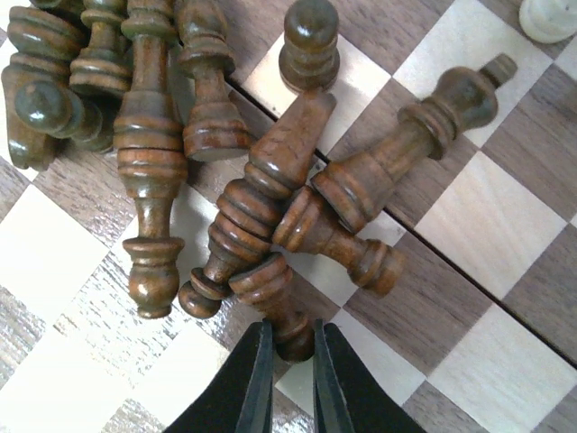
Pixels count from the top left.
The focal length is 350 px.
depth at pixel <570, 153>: 9.3 cm
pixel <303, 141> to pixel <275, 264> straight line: 3.0 cm
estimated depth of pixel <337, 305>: 9.7 cm
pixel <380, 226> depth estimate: 9.6 cm
